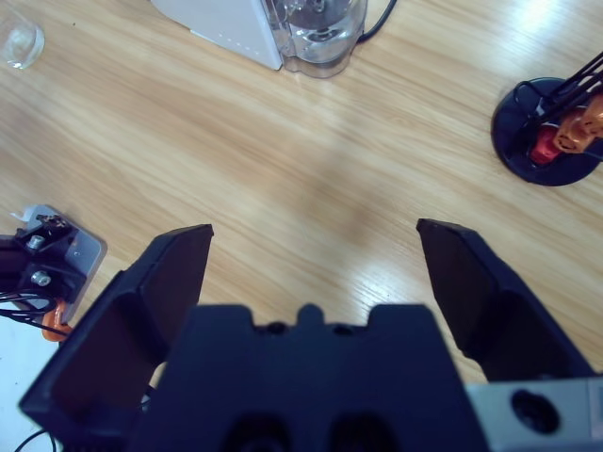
the surface at <322, 178> z distance from camera:
12.0 inches
depth difference (the surface at <67, 268> farther than the surface at <518, 146>):
1.7 inches
camera-to-surface at <472, 61> distance:
11.4 inches
the tumbler seen at <21, 41> depth from viewpoint:
14.3 inches
the surface at <515, 56> depth:
11.2 inches
